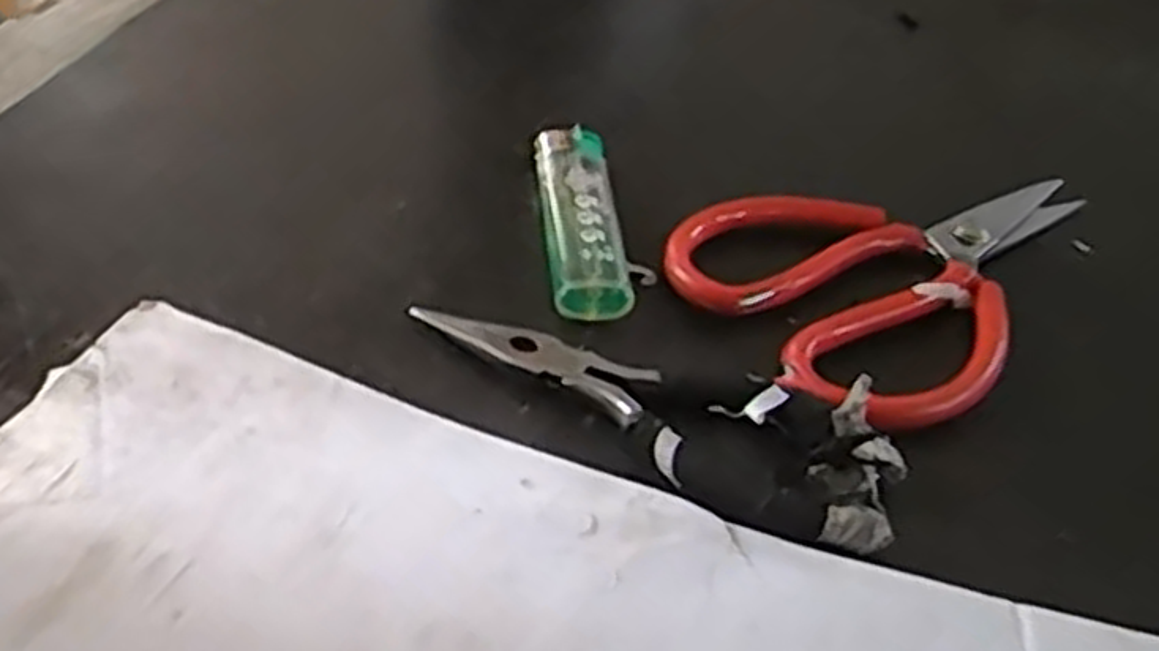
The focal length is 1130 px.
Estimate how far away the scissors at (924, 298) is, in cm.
35.0
